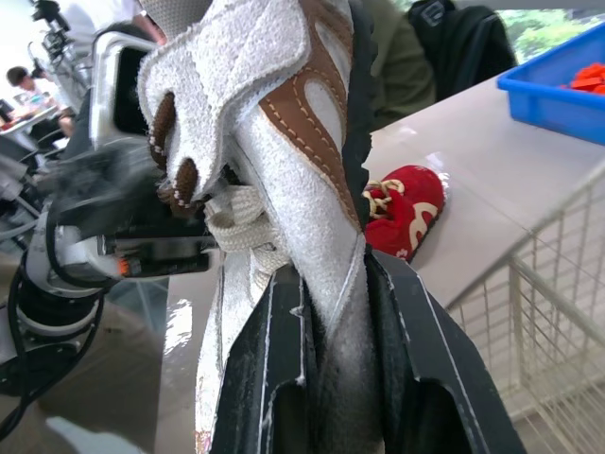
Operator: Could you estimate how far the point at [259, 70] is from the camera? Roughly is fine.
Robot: 8 centimetres.
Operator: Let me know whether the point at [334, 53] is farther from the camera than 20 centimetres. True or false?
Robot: False.
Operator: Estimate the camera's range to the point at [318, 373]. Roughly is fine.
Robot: 7 centimetres.
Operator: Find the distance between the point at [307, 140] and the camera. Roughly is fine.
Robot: 8 centimetres.
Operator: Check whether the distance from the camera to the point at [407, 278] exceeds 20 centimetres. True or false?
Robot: False.
